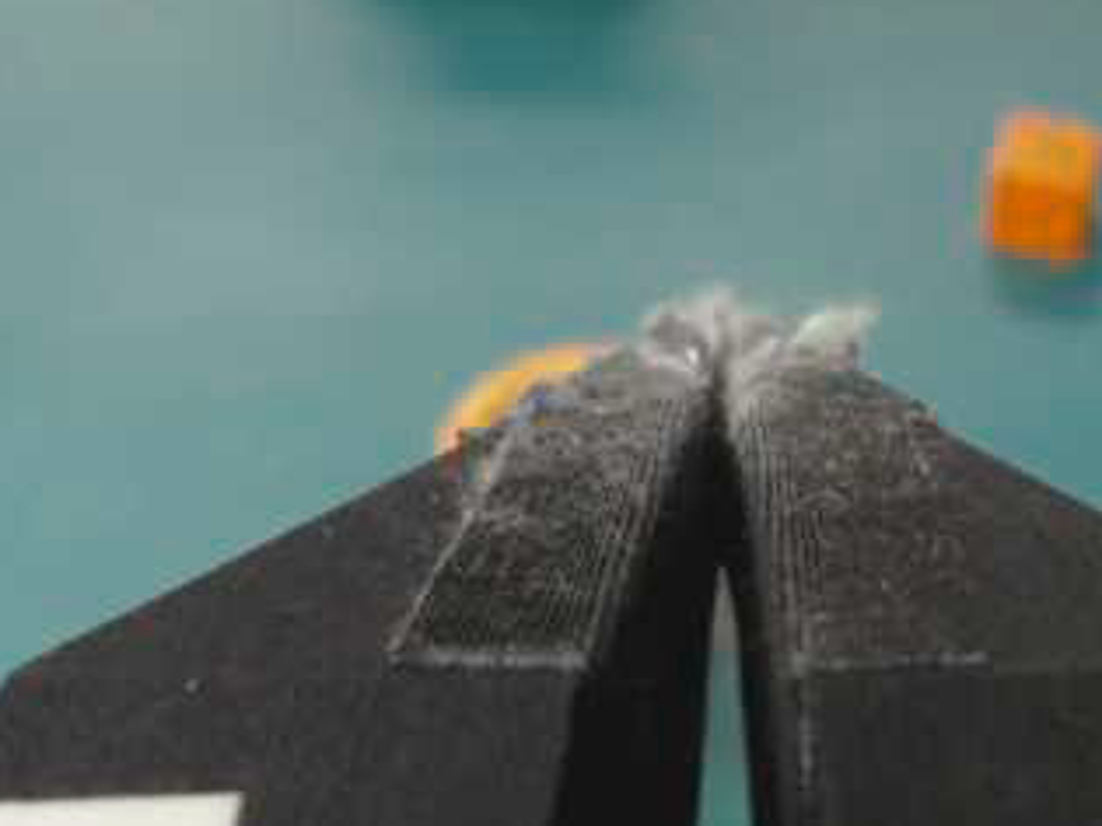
Planning a pinch grasp on the small orange block at (1044, 162): how wide is it? Answer in meters. -> Roughly 0.024 m
What depth would a depth sensor at the camera report for the small orange block at (1044, 162)? Answer in meters. -> Roughly 0.518 m
